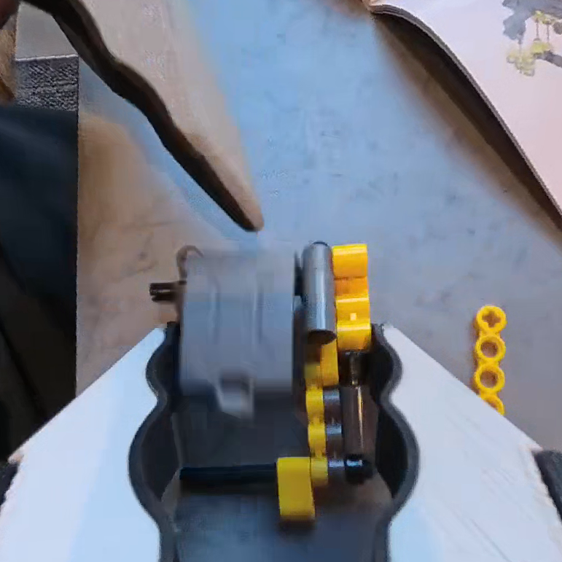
Question: How much more depth does the spot at (124, 154) have than the blocky grey-yellow brick assembly at (256, 342)?
A. 11.5 cm
B. 2.6 cm
C. 24.1 cm
D. 5.5 cm
Answer: D

Question: The spot at (500, 547) vs the spot at (485, 263), which is nearer the lens?
A. the spot at (500, 547)
B. the spot at (485, 263)
Answer: A

Question: Would you say the spot at (372, 481) or the spot at (122, 237) is farther from the camera?
A. the spot at (122, 237)
B. the spot at (372, 481)
Answer: A

